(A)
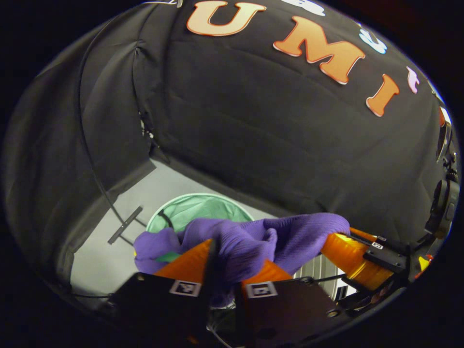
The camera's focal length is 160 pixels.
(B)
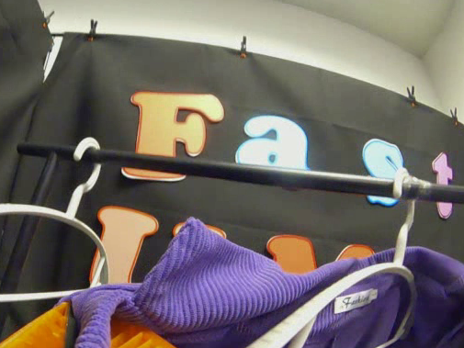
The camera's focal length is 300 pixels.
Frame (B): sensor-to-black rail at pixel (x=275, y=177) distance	24.7 centimetres.
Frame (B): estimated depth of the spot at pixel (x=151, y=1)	157.6 centimetres.
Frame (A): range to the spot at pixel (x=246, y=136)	65.7 centimetres.
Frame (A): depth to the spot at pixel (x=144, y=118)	71.6 centimetres.
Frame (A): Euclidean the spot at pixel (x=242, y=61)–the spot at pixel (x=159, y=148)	67.4 centimetres.
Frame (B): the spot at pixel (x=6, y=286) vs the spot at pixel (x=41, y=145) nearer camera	The spot at pixel (x=6, y=286).
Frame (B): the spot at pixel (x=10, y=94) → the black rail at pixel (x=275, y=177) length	75.4 centimetres.
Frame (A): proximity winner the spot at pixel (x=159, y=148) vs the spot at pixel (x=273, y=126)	The spot at pixel (x=273, y=126).
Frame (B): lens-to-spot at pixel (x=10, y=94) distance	59.8 centimetres.
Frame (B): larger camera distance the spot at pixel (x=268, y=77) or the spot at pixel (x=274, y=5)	The spot at pixel (x=274, y=5).
